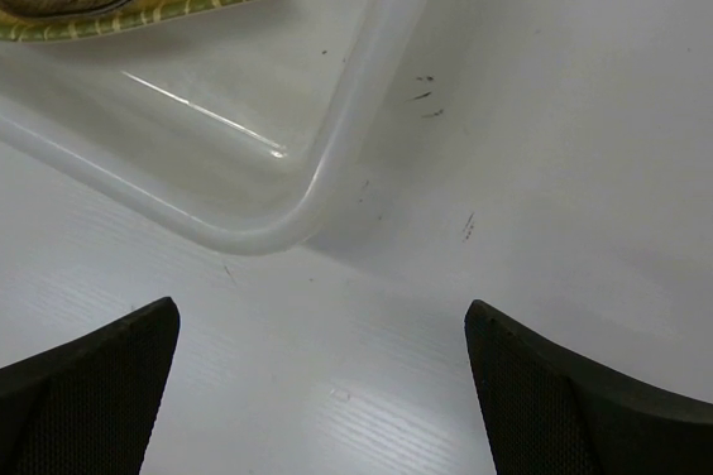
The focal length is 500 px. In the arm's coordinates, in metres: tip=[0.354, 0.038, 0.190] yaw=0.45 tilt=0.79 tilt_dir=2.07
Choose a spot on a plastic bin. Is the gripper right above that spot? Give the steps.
Plastic bin: pixel (220, 123)
Where the gripper would land: (347, 253)
Error right in the picture ≈ -0.082 m
Error up in the picture ≈ 0.085 m
Picture right, in the arm's axes = (cos(yaw), sin(yaw)) = (cos(0.45), sin(0.45)) = (0.900, 0.435)
Picture up, in the arm's axes = (-sin(yaw), cos(yaw)) = (-0.435, 0.900)
Move = error right * picture right + error up * picture up = -0.082 * (0.900, 0.435) + 0.085 * (-0.435, 0.900) = (-0.111, 0.041) m
Goal = tip + move = (0.354, 0.038) + (-0.111, 0.041) = (0.243, 0.079) m
Length of the move = sqrt((-0.111)^2 + 0.041^2) = 0.118 m
Lined up (within 0.02 m)? 0.118 >= 0.02, so no
